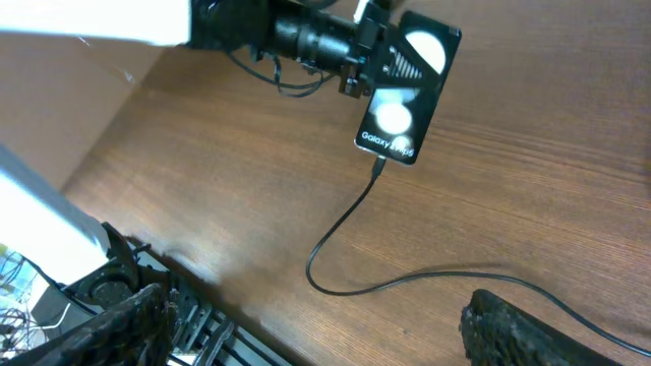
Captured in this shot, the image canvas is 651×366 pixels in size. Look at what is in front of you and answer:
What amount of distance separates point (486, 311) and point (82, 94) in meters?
1.010

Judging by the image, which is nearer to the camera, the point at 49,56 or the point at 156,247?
the point at 156,247

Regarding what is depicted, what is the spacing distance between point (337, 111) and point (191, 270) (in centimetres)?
34.7

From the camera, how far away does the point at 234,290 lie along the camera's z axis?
47.0 cm

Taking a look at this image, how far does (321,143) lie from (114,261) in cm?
32.0

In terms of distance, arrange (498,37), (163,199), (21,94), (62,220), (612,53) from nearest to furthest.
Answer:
(62,220) → (612,53) → (498,37) → (163,199) → (21,94)

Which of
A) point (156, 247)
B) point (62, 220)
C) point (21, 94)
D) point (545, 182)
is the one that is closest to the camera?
point (62, 220)

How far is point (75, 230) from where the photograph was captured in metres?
0.333

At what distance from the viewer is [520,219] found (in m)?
0.356

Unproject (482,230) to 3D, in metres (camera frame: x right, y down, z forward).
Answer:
(0.179, 0.054, 0.368)

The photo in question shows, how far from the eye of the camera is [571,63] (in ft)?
1.353

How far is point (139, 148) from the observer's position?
75.4 centimetres

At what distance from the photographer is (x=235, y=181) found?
1.871 ft

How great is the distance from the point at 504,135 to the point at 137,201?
25.94 inches

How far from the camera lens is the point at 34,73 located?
741mm

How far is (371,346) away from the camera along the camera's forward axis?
0.362m

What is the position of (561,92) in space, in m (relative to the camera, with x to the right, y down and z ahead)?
(0.293, -0.111, 0.401)

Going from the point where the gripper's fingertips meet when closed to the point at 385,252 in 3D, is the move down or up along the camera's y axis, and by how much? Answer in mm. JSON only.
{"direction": "down", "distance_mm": 51}

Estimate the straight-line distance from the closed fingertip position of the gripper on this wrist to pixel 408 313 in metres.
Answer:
0.303

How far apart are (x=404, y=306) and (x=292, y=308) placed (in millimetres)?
142

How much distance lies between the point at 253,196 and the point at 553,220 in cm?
40.3

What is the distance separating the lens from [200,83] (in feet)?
2.530

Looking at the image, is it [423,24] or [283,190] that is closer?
[423,24]

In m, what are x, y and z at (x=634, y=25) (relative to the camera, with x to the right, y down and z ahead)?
(0.380, -0.191, 0.401)

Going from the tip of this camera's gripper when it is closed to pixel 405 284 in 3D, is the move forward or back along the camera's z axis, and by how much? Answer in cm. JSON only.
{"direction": "forward", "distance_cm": 28.1}

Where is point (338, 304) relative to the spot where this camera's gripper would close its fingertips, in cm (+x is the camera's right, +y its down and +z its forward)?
(1.9, 11.3, 30.3)

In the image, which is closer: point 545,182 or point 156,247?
point 545,182
